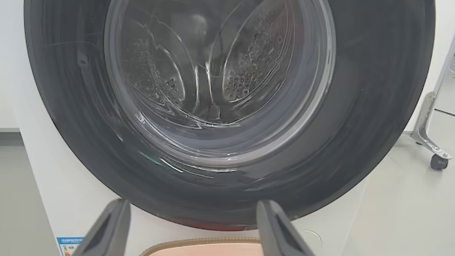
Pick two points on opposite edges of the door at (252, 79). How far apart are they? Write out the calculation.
Physical span ≈ 44.9 cm
Edge pixels: (35, 79), (425, 79)
Span in pixels = 425 - 35 = 390 px
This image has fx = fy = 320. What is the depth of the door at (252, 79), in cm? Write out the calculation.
Distance from the camera = focal length × physical span / span in pixels = 320 × 44.9 / 390 = 36.8 cm
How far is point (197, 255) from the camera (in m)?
0.561
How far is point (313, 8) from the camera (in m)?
0.387
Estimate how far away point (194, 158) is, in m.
0.490
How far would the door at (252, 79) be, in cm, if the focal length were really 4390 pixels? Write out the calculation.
Distance from the camera = focal length × physical span / span in pixels = 4390 × 44.9 / 390 = 505.4 cm
